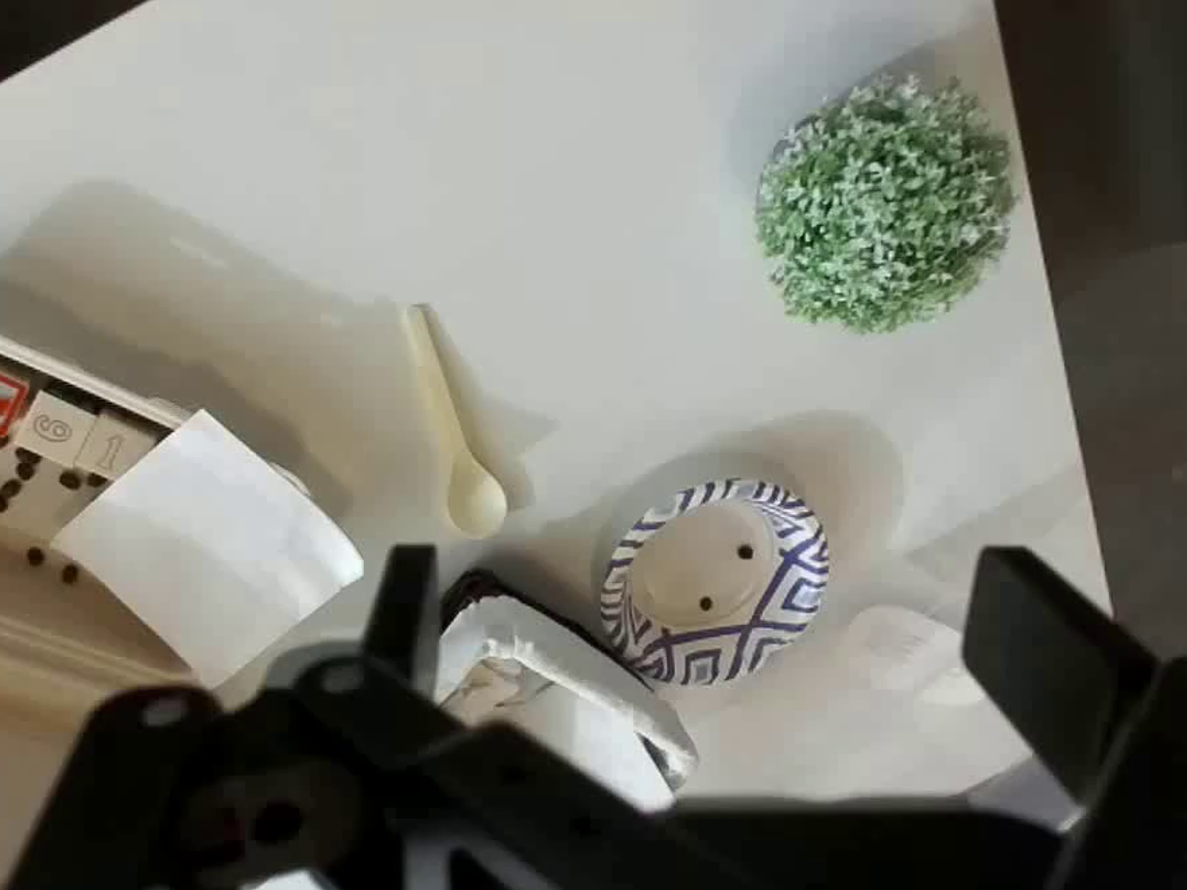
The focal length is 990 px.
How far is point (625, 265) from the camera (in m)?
0.549
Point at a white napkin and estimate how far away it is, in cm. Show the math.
Position in the image: (201, 536)
Edge pixels: (125, 473), (294, 625)
Apparent size = sqrt((294 - 125)^2 + (625 - 473)^2) = 227 px
Physical size: about 12.4 cm
Distance from the camera = focal length * physical size / apparent size = 990 * 12.4 / 227 = 54.1 cm
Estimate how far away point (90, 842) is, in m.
0.089
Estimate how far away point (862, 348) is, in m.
0.599
